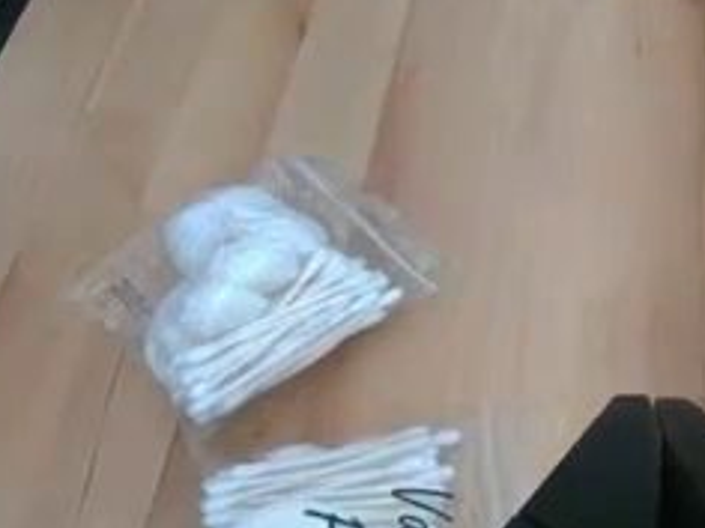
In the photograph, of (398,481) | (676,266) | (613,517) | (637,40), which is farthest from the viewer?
(637,40)

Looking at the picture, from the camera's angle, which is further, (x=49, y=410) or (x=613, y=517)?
(x=49, y=410)

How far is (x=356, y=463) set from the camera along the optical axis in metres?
0.32

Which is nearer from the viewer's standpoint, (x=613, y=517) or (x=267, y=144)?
(x=613, y=517)

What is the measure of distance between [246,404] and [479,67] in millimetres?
173

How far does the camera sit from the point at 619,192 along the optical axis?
36.3 centimetres

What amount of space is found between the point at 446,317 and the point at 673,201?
9.7 cm

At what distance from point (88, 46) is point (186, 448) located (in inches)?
8.80

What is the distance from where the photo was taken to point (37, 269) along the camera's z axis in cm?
41.9

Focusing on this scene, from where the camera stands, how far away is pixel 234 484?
1.055ft

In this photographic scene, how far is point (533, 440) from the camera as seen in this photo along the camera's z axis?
0.32 meters

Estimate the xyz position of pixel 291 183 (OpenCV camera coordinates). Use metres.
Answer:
(-0.022, -0.032, 0.405)

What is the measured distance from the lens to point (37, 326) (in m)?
0.40

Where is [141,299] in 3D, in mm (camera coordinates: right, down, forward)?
(-76, 14, 395)

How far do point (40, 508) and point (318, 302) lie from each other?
11.5 centimetres

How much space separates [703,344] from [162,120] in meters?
0.26

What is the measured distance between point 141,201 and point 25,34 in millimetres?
135

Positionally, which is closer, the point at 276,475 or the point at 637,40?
the point at 276,475

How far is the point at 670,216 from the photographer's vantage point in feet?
1.15

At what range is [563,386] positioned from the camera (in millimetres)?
325

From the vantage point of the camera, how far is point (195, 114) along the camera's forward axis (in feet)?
1.46

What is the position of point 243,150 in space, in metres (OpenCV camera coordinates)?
(-0.043, -0.048, 0.427)

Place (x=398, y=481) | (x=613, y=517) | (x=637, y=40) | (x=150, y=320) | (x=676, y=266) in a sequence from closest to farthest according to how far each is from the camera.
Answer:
1. (x=613, y=517)
2. (x=398, y=481)
3. (x=676, y=266)
4. (x=150, y=320)
5. (x=637, y=40)
